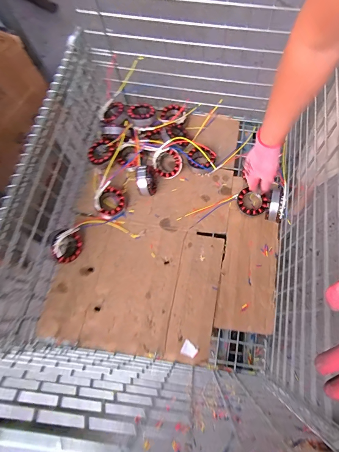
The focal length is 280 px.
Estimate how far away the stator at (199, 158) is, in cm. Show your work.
Opposite edges: (186, 156), (216, 156)
Actual span ≈ 9.0 cm
Apparent span = 216 - 186 = 30 px
Distance = focal length · actual span / apparent span = 280 · 9.0 / 30 = 84.0 cm
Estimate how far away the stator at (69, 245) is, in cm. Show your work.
Opposite edges: (67, 229), (67, 263)
Actual span ≈ 8.8 cm
Apparent span = 263 - 229 = 34 px
Distance = focal length · actual span / apparent span = 280 · 8.8 / 34 = 72.5 cm
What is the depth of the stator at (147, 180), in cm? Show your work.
Opposite edges: (144, 165), (149, 196)
Actual span ≈ 8.8 cm
Apparent span = √((149 - 144)² + (196 - 165)²) = 31 px
Distance = focal length · actual span / apparent span = 280 · 8.8 / 31 = 79.5 cm
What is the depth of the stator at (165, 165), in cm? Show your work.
Opposite edges: (167, 147), (167, 179)
Actual span ≈ 9.3 cm
Apparent span = 179 - 147 = 32 px
Distance = focal length · actual span / apparent span = 280 · 9.3 / 32 = 81.4 cm
